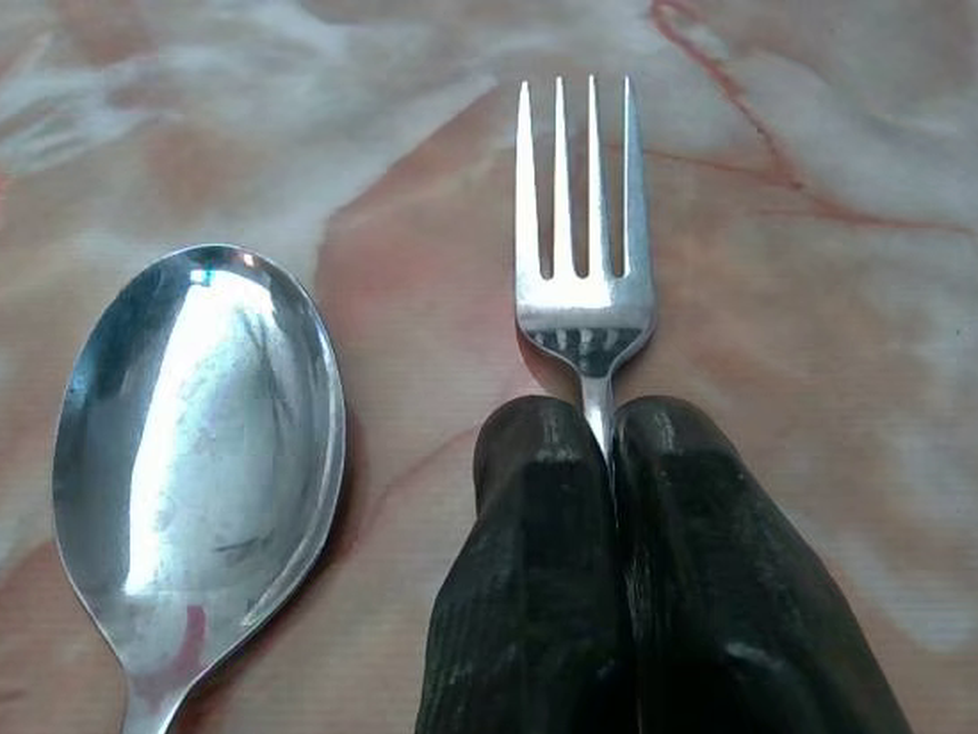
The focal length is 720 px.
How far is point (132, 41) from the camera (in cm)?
17.0
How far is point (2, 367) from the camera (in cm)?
12.0
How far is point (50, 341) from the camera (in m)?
0.123
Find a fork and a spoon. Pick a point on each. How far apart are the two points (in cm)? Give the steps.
Fork: at (586, 305), depth ≈ 12.6 cm
Spoon: at (200, 464), depth ≈ 10.1 cm
Offset across the image ≈ 6.3 cm
Depth offset = 12.6 - 10.1 = 2.5 cm
Total distance = √(offset across the image² + depth offset²) = √(6.3² + 2.5²) = 6.8 cm
